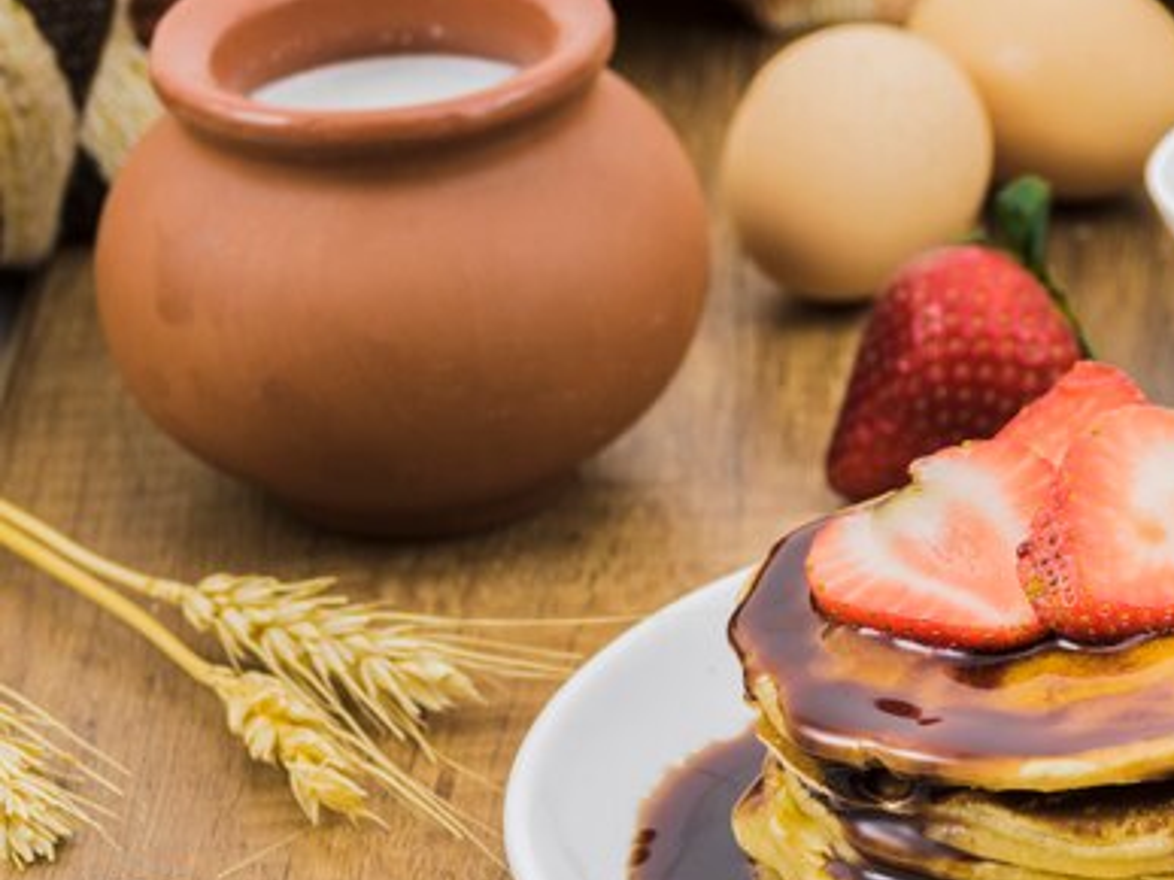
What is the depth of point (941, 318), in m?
0.806
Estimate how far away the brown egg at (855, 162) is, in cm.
87.0
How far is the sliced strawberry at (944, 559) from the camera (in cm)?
68.0
